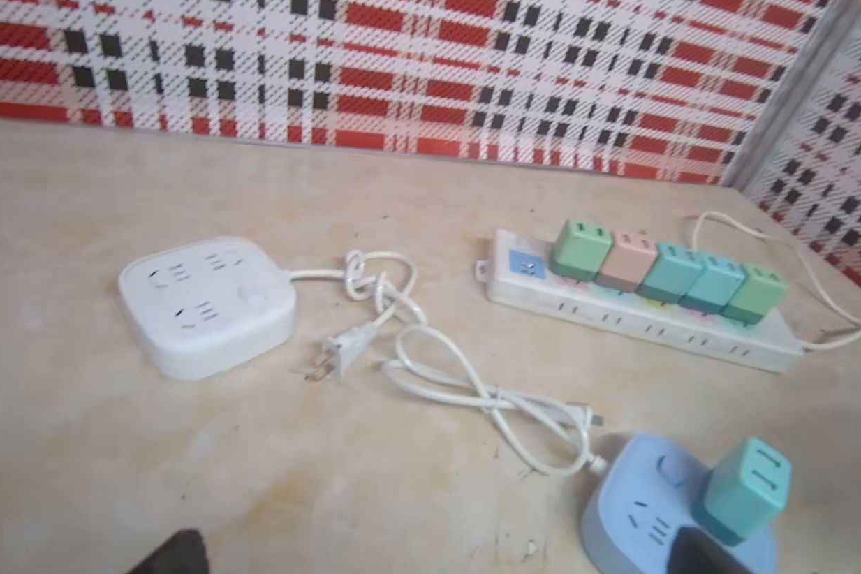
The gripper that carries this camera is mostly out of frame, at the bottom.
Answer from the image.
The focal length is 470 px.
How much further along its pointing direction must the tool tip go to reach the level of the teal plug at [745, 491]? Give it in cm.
11.7 centimeters or so.
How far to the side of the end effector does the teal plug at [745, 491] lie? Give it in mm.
It comes to 167 millimeters to the right.
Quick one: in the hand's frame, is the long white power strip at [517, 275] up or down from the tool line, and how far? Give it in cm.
It's 9.2 centimeters down.
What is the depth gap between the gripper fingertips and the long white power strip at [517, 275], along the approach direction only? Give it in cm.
Something like 32.0 centimeters.
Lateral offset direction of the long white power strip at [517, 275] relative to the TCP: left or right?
Right, I think.
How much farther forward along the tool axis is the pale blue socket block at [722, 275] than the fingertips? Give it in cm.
31.7 centimeters or so.
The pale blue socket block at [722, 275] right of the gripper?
Yes.
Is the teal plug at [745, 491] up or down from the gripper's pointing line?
For pointing at the teal plug at [745, 491], the required vertical shift in the tool frame is down.
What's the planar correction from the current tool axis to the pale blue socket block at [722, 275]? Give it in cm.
Move 25.7 centimeters to the right and 9.1 centimeters down.
